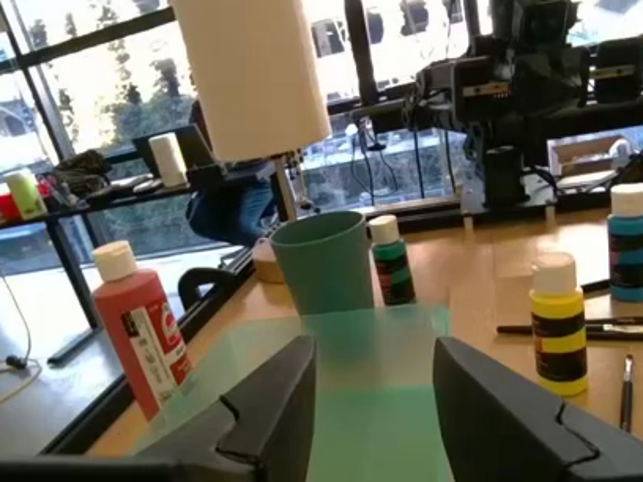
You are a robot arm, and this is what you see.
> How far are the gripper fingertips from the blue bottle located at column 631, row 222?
The Euclidean distance from the gripper fingertips to the blue bottle located at column 631, row 222 is 40.2 centimeters.
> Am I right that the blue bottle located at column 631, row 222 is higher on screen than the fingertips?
Yes.
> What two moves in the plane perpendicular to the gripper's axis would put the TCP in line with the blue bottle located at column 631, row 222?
To line the gripper up with the blue bottle located at column 631, row 222 in its own frame, it should move 24.3 centimeters right and 5.2 centimeters down.
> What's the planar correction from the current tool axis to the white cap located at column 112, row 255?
The sideways and vertical offset from the gripper's axis to the white cap located at column 112, row 255 is 16.5 centimeters left and 6.0 centimeters down.
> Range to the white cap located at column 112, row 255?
From the lens, the white cap located at column 112, row 255 is about 36.6 centimeters away.
